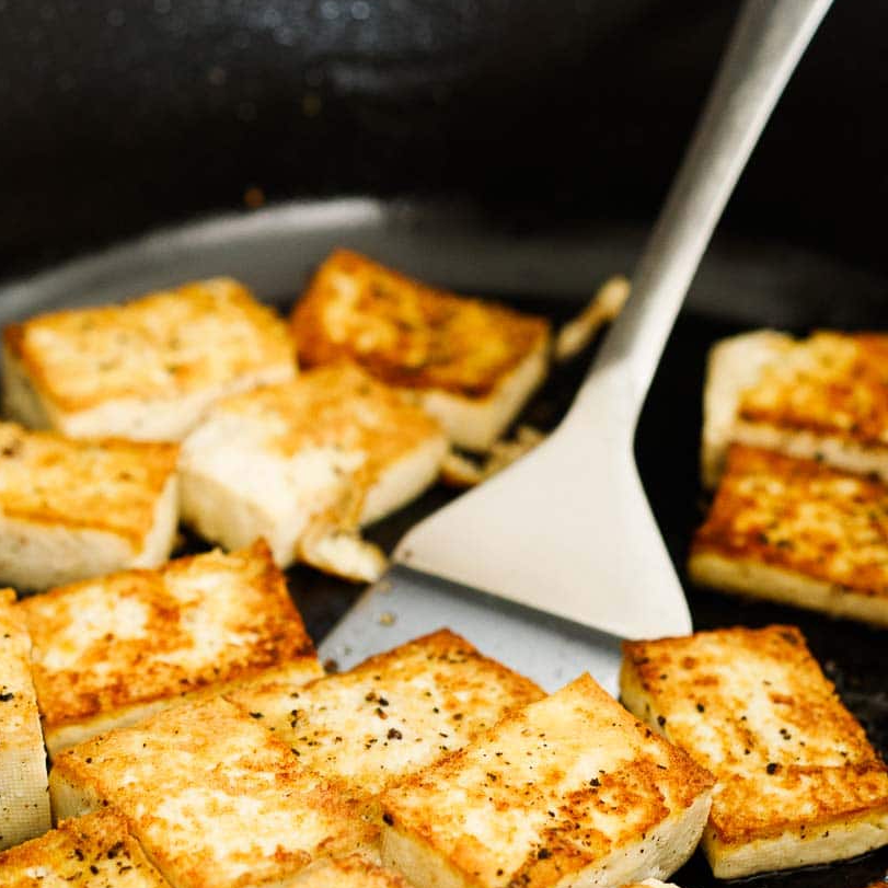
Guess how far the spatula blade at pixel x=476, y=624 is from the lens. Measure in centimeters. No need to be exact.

about 44 cm

